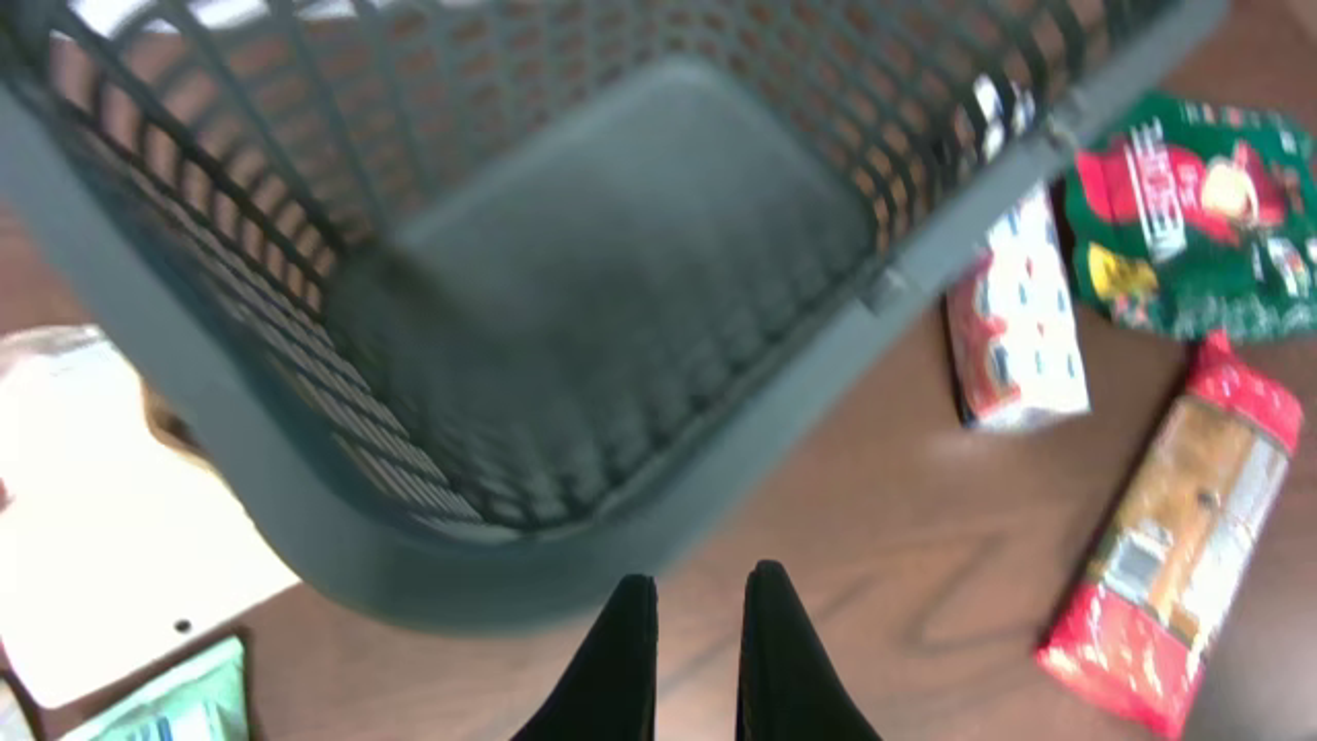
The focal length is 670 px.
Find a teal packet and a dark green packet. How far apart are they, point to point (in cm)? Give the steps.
Teal packet: at (190, 707), depth ≈ 33.6 cm
Dark green packet: at (1190, 194), depth ≈ 52.7 cm
Gap in the image plane ≈ 73.0 cm
Depth gap = 52.7 − 33.6 = 19.1 cm
Distance = √(gap in the image plane² + depth gap²) = √(73.0² + 19.1²) = 75.5 cm
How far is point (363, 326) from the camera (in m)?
0.421
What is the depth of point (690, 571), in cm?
43.3
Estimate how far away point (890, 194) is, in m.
0.482
